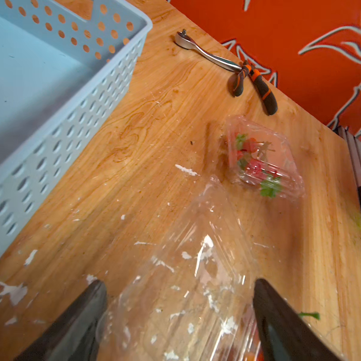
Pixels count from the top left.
How far must you still advance to be level with the closed container at column 259, row 159 in millimetres?
154 mm

Horizontal alignment with the closed container at column 259, row 159 requires moving which way, left or right?
Right

